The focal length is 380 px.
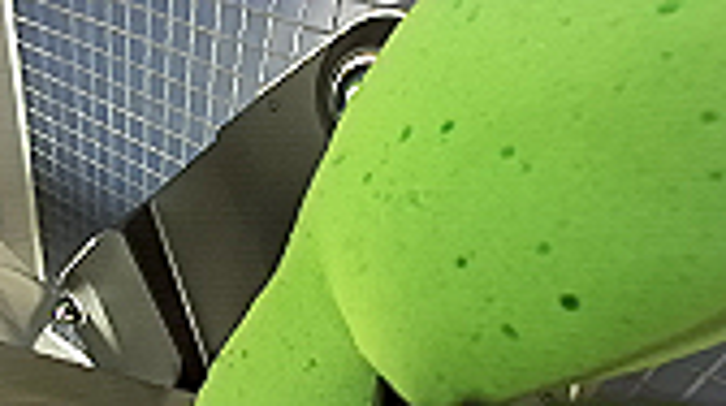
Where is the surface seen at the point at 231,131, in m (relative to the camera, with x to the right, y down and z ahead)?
(-0.104, -0.064, 0.322)

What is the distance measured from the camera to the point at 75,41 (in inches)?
30.00

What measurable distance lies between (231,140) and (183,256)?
0.700 feet

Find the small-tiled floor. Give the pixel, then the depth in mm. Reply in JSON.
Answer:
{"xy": [131, 110], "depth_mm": 767}

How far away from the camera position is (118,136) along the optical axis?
812mm

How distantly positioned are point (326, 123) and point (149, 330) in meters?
0.377

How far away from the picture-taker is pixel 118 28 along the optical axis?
0.703 metres

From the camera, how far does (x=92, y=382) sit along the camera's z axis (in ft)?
0.876

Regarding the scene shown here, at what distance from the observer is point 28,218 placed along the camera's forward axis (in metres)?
1.046

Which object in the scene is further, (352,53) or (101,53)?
(101,53)

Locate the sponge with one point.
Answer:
(507, 218)

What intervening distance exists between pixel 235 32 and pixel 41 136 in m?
0.676

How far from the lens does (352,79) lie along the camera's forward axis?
0.242 meters

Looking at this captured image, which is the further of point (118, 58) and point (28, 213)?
point (28, 213)

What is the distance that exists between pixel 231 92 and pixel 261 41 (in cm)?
10.9

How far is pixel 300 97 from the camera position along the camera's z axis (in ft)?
0.909

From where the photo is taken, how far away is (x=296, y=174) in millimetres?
300

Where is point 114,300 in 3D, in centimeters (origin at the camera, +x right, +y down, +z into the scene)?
(-31.4, 12.4, 49.6)
